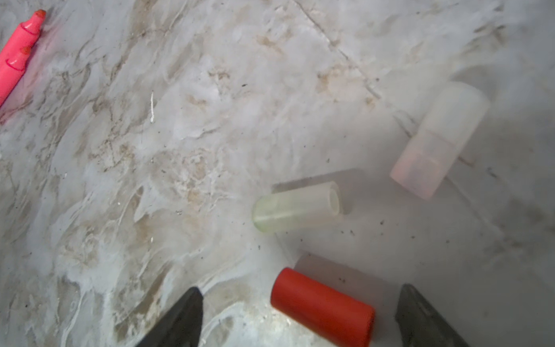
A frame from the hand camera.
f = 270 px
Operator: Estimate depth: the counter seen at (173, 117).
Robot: The depth is 6.5 in.
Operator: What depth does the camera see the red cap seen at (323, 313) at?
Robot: Roughly 3.9 in from the viewpoint.
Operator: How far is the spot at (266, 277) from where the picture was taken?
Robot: Estimated at 5.1 in.
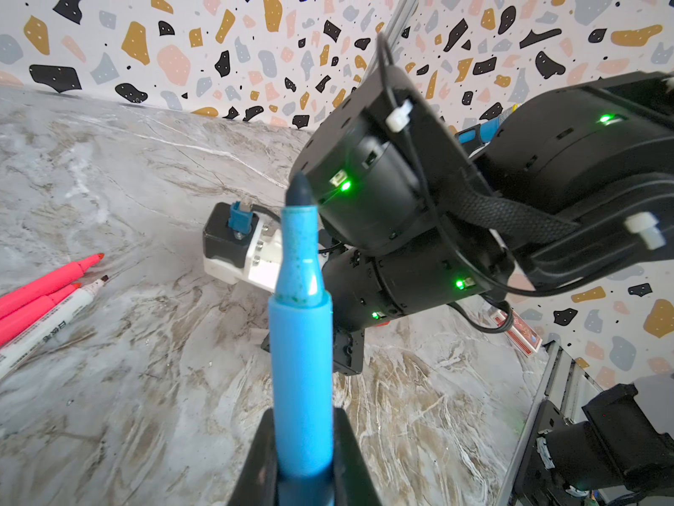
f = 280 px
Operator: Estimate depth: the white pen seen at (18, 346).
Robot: The depth is 7.1 in.
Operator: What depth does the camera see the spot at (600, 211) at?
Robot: Roughly 5.0 in from the viewpoint.
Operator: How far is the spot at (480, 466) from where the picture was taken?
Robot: Estimated at 13.5 in.
